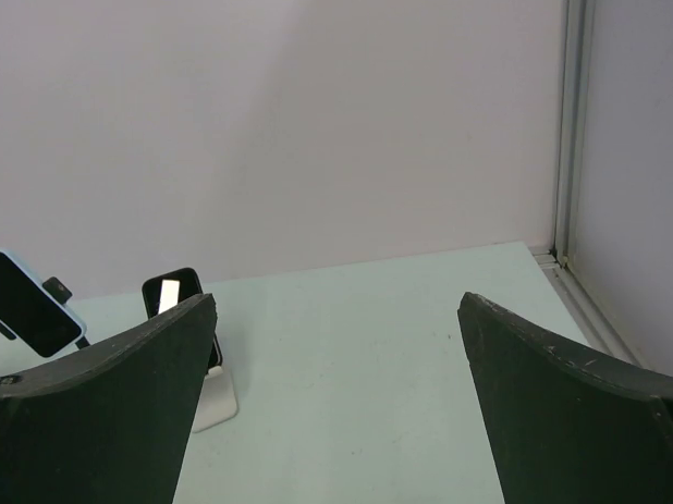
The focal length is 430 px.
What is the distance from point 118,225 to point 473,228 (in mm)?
676

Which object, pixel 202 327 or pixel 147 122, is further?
pixel 147 122

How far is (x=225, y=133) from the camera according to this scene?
28.40 inches

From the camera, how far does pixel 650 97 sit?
476mm

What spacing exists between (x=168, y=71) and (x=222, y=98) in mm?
93

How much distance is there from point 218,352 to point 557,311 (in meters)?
0.474

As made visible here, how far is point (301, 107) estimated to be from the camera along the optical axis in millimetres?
692

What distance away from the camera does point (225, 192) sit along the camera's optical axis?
776 millimetres

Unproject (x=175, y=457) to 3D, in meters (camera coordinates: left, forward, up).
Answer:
(0.044, 0.116, -0.056)

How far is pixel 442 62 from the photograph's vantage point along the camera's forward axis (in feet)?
2.113

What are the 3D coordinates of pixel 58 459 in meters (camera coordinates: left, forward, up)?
(0.045, 0.069, -0.034)

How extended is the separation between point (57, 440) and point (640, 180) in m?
0.624

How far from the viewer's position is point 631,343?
56.4cm

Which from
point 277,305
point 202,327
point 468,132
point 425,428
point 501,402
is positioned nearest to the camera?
point 501,402

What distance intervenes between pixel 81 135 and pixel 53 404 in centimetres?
81.6

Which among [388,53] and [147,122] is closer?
[388,53]

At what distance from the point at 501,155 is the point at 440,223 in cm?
15.6

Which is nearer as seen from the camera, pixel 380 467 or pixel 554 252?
pixel 380 467

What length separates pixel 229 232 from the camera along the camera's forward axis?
2.677ft

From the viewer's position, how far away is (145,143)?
740mm

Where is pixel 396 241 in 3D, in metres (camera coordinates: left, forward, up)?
(-0.114, 0.801, 0.021)

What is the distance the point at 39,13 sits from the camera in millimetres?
648

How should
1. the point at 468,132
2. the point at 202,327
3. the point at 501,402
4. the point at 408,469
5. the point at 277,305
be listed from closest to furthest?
1. the point at 501,402
2. the point at 202,327
3. the point at 408,469
4. the point at 468,132
5. the point at 277,305
